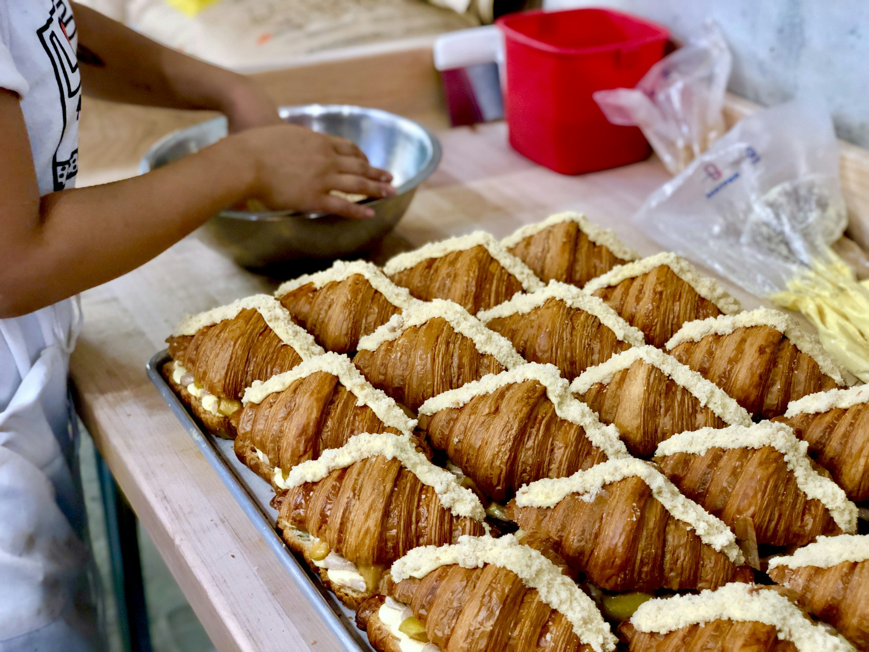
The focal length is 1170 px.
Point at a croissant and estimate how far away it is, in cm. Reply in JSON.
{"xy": [630, 529], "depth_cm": 70.2}
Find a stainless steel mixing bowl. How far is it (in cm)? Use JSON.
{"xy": [314, 227], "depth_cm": 95.4}
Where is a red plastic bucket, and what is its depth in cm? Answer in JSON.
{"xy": [572, 82], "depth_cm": 111.3}
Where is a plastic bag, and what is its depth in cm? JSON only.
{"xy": [678, 99], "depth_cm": 113.2}
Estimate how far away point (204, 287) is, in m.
1.016
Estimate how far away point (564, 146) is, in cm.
116.0
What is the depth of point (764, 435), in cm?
73.5
